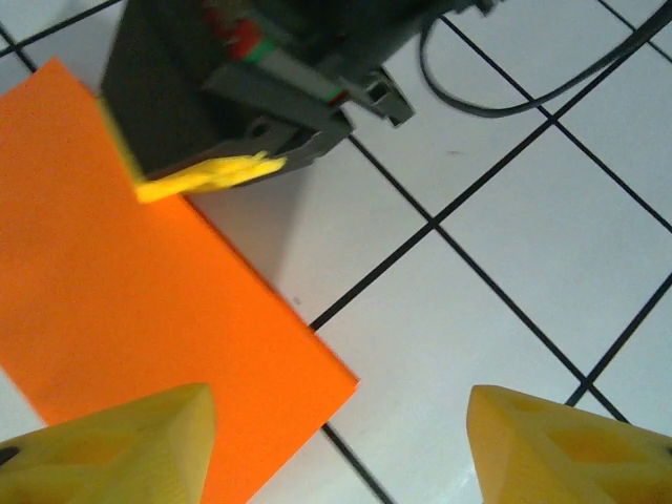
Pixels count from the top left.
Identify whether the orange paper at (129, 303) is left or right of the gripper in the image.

left

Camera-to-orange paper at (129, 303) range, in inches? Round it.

7

